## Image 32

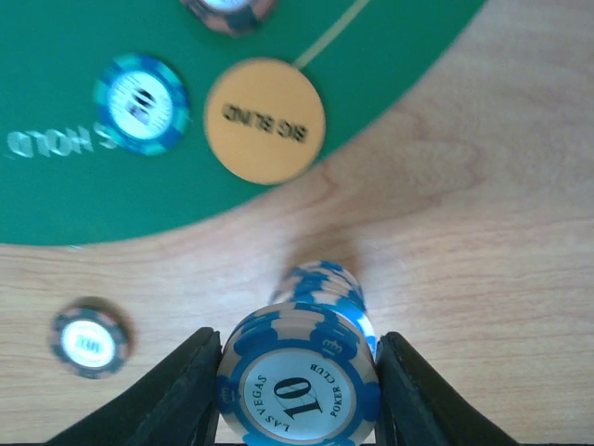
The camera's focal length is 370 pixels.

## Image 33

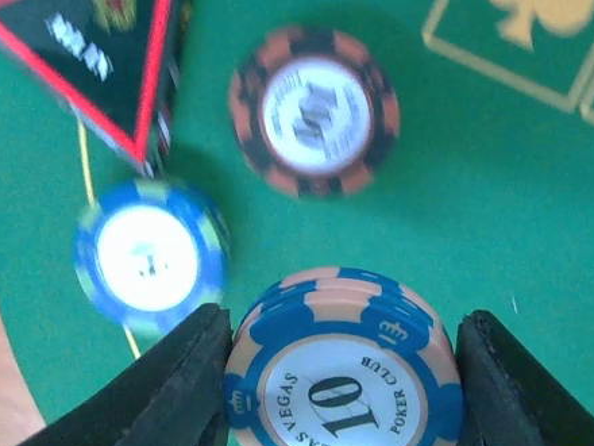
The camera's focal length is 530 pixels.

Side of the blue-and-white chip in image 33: left.
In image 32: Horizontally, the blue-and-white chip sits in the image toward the left.
